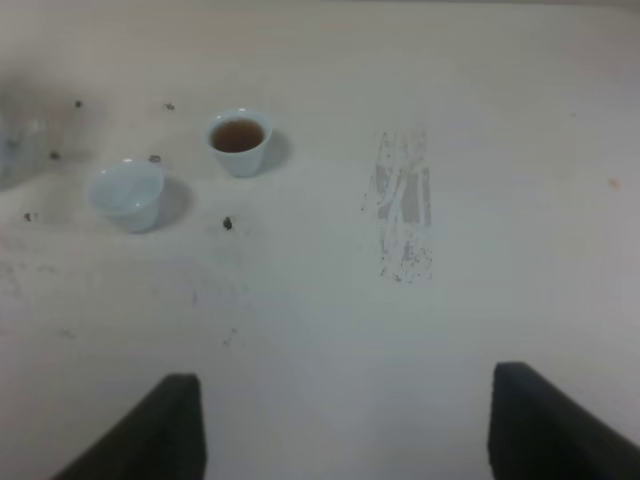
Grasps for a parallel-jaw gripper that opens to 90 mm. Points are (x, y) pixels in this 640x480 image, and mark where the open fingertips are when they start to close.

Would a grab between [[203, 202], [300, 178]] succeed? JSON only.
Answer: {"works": false, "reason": "slips"}

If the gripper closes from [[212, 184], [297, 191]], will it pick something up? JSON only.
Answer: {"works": false, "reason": "slips"}

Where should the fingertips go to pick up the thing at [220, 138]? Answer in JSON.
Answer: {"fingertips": [[193, 153], [287, 148]]}

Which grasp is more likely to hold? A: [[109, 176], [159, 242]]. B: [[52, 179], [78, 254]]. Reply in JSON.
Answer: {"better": "A", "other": "misses"}

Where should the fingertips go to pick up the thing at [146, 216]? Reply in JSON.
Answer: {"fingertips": [[77, 216], [172, 177]]}

